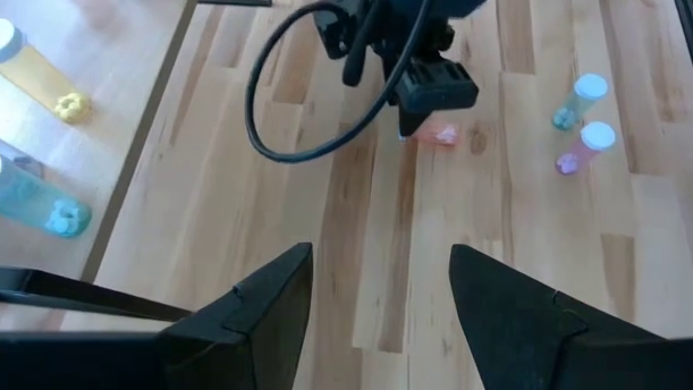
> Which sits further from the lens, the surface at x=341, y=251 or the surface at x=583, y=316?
The surface at x=341, y=251
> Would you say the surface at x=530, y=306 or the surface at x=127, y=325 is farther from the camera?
The surface at x=127, y=325
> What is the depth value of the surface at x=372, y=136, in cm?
Approximately 40 cm
